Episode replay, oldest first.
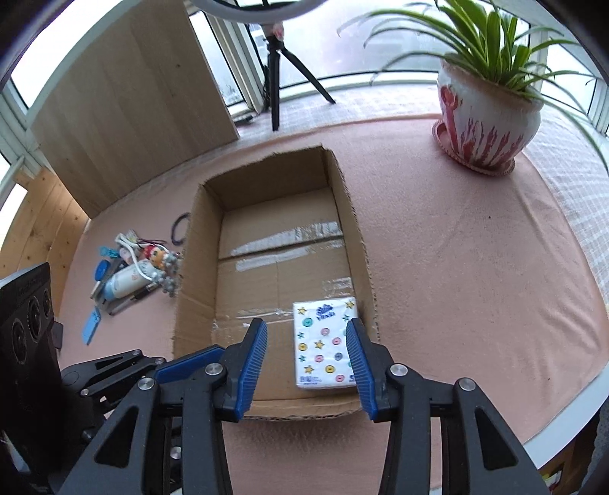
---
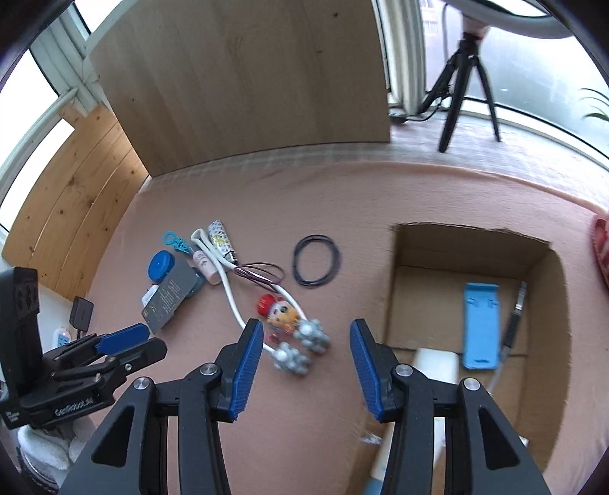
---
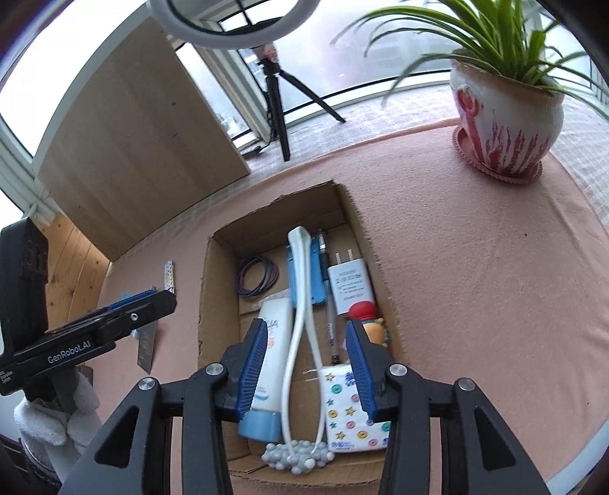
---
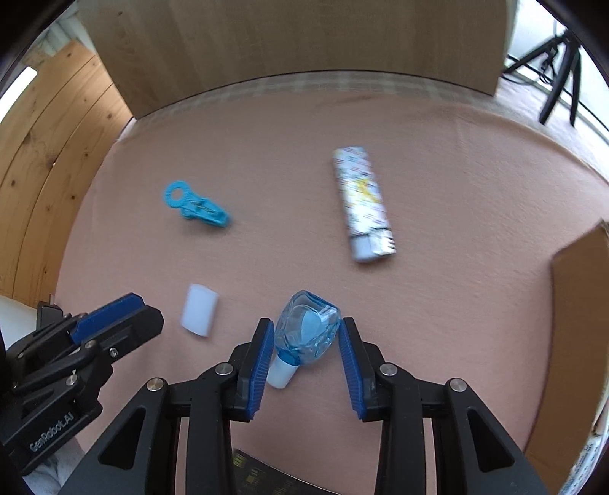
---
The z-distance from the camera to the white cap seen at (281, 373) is 11.5 cm.
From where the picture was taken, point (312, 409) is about 11.7 cm away.
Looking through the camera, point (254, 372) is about 7.7 cm away.
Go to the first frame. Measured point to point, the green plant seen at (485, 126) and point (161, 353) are 49.4 cm apart.
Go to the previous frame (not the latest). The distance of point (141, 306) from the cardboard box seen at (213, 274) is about 12.0 cm.
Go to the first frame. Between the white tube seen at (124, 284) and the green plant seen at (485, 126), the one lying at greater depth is the white tube.
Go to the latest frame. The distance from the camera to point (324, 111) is 17.8 cm.
